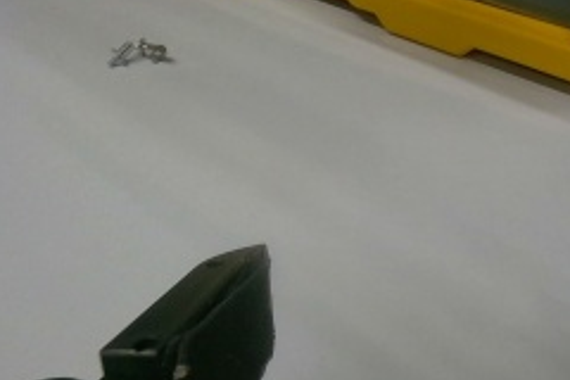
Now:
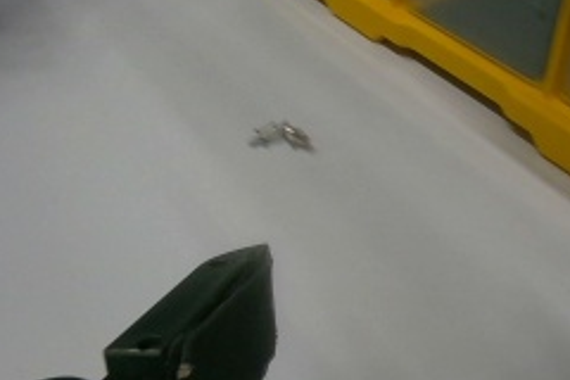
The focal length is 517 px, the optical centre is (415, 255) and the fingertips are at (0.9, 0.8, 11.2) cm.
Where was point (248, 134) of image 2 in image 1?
[106, 55]
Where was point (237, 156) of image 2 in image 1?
[102, 82]
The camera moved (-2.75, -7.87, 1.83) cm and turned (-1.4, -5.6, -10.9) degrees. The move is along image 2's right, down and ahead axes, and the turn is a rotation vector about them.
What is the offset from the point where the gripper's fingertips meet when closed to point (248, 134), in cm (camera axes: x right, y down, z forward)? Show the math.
In image 1: (106, 55)
Lens distortion: small
Without the rotation = (106, 55) rotated by (1.4, 5.6, 10.9) degrees = (210, 2)
Shift in y = 2 - 134 = -132 px
Pixels from centre = 2 - 255 = -253 px
Depth = (focal length * move down - pixels from centre * move ahead) / shift = (517 * (-7.87) - (-253) * 1.83) / (-132) = (-4068.79 - (-462.99)) / (-132) = -3605.8 / (-132) = 27.3 cm
Right of the camera = (x - centre x) * depth / focal length = (248 - 415) * 27.3 / 517 = -8.8 cm
Down from the camera = (y - centre y) * depth / focal length = (134 - 255) * 27.3 / 517 = -6.4 cm
From the fingertips = (right, down, depth) - fingertips = (-8.8, -6.4, 27.3) - (0.9, 0.8, 11.2) = (-9.7, -7.2, 16.1) cm
Between the fingers? no
